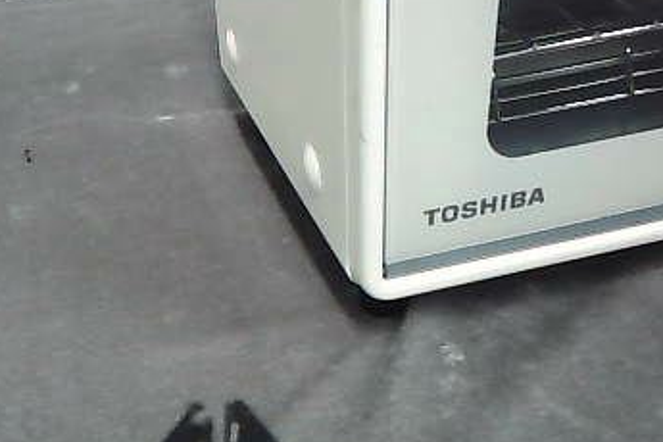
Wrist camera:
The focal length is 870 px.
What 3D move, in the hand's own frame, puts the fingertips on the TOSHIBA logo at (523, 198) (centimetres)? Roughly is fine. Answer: right: 10 centimetres; down: 2 centimetres; forward: 15 centimetres
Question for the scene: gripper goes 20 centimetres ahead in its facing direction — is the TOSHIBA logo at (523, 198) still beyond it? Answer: no
